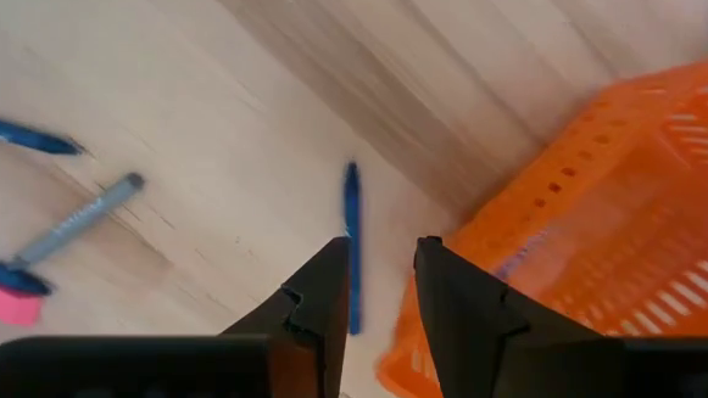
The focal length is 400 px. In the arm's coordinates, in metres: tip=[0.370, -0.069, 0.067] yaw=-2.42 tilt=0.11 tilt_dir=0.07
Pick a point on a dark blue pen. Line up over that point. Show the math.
Dark blue pen: at (352, 218)
Spot straight below the gripper: (387, 181)
Offset right in the picture ~ -0.015 m
Offset up in the picture ~ -0.017 m
Picture right, in the arm's axes = (cos(yaw), sin(yaw)) = (cos(-2.42), sin(-2.42)) = (-0.751, -0.661)
Picture up, in the arm's axes = (-sin(yaw), cos(yaw)) = (0.661, -0.751)
Move = offset right * picture right + offset up * picture up = -0.015 * (-0.751, -0.661) + (-0.017) * (0.661, -0.751) = (0.000, 0.023) m
Target = tip + move = (0.370, -0.069) + (0.000, 0.023) = (0.370, -0.046) m
Distance to move = sqrt(0.000**2 + 0.023**2) = 0.023 m
Lined up before moving (within 0.02 m)? 0.023 >= 0.02, so no
